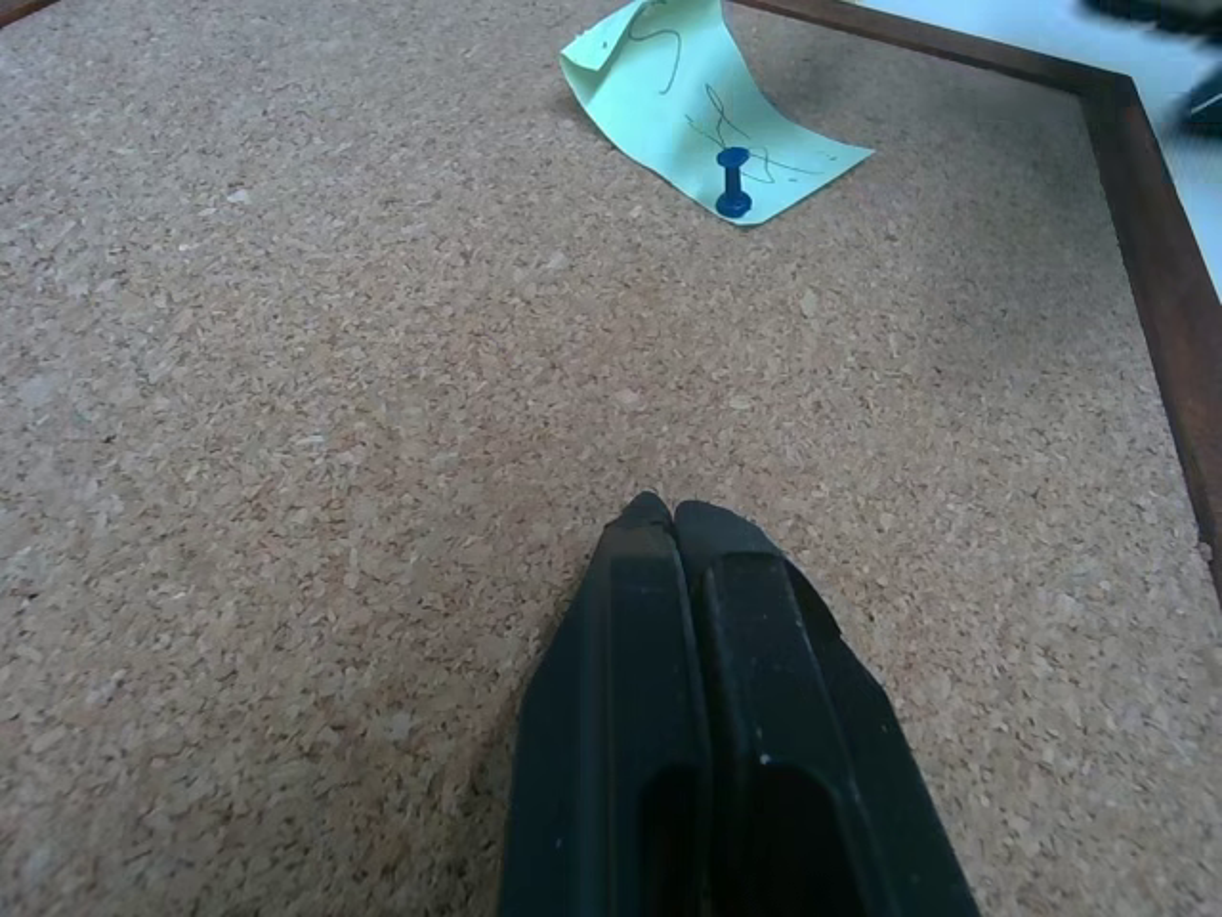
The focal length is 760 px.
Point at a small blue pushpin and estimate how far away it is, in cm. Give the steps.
Location: (736, 201)
Edges: (734, 148), (734, 218)
Size in pixels = 218 - 148 = 70 px
Actual size ≈ 1.4 cm
Depth = focal length · actual size / size in pixels = 760 · 1.4 / 70 = 15.2 cm
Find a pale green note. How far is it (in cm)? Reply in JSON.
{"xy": [659, 77], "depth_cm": 18.5}
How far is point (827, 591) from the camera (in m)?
0.105
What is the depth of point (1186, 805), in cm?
9.3
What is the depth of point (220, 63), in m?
0.168
